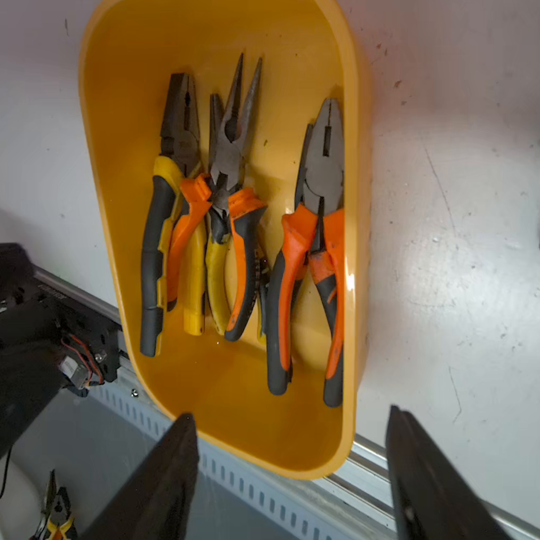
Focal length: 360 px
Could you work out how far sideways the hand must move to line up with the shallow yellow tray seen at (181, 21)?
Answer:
68 millimeters to the left.
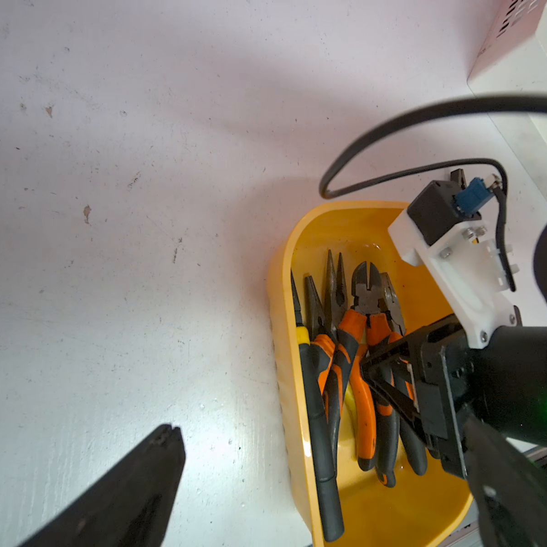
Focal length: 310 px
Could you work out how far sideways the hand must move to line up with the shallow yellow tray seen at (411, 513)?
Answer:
74 millimeters to the right.
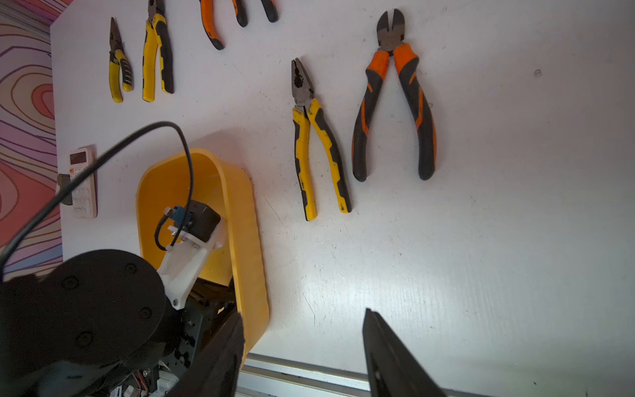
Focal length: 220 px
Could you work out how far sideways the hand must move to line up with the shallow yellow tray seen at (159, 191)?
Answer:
225 millimeters to the left.
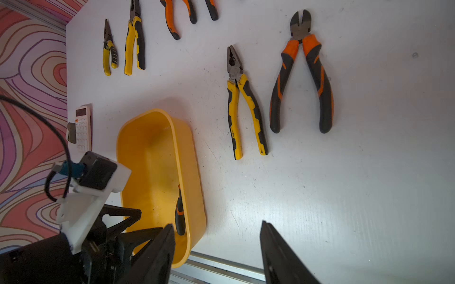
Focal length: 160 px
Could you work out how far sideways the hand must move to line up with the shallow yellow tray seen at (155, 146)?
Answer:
152 millimeters to the left.
